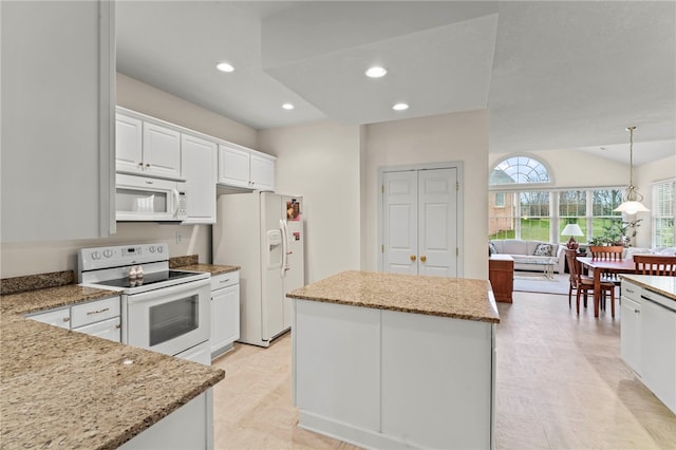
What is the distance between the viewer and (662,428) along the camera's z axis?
84.4 inches

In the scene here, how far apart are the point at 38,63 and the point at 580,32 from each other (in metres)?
2.82

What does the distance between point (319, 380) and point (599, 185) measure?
9577 millimetres

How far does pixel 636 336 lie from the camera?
262cm

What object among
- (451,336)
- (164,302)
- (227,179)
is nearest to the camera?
(451,336)

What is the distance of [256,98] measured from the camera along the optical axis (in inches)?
136

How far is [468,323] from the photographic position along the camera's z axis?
5.72 feet

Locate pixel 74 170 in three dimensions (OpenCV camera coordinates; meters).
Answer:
(-0.46, -0.10, 0.59)

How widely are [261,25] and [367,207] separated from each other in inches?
100

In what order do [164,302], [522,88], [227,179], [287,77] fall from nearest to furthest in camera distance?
[287,77] → [164,302] → [522,88] → [227,179]

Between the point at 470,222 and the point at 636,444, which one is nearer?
the point at 636,444

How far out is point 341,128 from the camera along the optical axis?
13.5 feet

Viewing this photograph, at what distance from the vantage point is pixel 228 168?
3.73 m

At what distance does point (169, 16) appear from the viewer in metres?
2.07

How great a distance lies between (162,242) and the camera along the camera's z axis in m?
3.34

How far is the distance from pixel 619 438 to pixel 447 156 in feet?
9.34

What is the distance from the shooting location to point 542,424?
221 cm

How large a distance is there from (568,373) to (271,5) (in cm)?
364

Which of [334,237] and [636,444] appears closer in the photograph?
[636,444]

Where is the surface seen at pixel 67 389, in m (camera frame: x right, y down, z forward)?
(-0.70, 0.42, 0.86)

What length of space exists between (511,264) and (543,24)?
399 cm

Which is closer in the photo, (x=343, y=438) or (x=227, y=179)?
(x=343, y=438)

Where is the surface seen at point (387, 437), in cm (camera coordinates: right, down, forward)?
(28, 122, 192)
